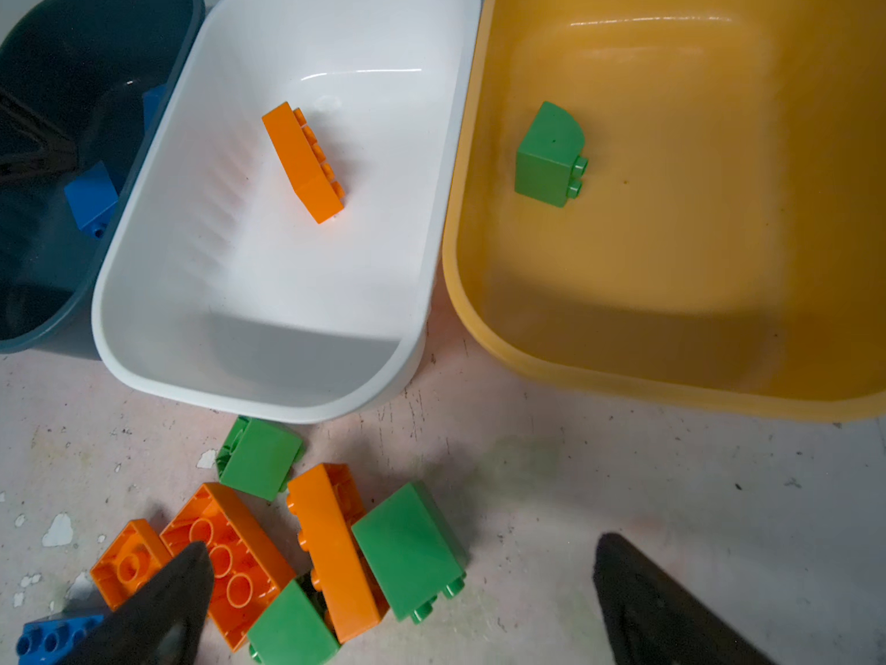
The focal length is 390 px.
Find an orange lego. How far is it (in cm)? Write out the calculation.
Pixel: (318, 190)
Opposite edges: (275, 108), (332, 216)
Size in the image = sqrt((332 - 275)^2 + (216 - 108)^2) = 122 px
Actual size: about 7.0 cm
Depth = focal length * actual size / size in the image = 390 * 7.0 / 122 = 22.4 cm
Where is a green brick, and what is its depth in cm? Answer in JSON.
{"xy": [410, 548], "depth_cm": 15.9}
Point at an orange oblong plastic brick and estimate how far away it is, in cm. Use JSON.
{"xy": [326, 504], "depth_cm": 17.1}
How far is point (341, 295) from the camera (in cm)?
23.0
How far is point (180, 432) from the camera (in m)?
0.231
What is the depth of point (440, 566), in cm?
15.5
